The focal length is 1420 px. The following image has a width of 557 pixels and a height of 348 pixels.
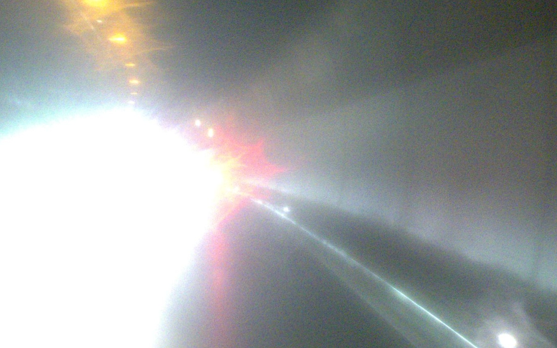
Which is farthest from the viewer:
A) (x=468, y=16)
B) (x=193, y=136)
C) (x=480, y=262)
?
(x=193, y=136)

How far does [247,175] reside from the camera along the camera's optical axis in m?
29.6

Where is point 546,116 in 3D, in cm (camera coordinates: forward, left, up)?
(1521, -284, 61)

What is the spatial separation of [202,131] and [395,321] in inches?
652

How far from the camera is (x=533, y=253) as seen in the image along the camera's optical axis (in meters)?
15.1

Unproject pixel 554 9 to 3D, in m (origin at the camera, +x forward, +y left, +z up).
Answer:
(14.44, -2.79, 1.65)

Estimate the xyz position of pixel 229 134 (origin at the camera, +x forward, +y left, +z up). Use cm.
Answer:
(2961, 103, 83)

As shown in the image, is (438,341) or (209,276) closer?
(438,341)

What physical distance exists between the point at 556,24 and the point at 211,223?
16053 millimetres

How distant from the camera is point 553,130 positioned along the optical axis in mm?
15124

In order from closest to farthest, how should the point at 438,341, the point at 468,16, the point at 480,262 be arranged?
1. the point at 438,341
2. the point at 480,262
3. the point at 468,16

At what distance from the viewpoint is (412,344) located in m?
11.3

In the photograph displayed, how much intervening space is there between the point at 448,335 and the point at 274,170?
17.9 meters

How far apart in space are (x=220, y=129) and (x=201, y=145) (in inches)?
20.4

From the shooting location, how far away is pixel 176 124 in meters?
29.4

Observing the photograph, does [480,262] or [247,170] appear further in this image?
[247,170]

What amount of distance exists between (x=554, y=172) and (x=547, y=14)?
1.61m

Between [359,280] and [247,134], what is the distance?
1262 cm

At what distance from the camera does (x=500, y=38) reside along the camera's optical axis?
17014 millimetres

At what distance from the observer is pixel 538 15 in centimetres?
1514

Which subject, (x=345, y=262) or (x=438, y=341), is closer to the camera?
(x=438, y=341)

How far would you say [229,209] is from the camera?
29.5 metres

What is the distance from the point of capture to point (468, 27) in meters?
19.1
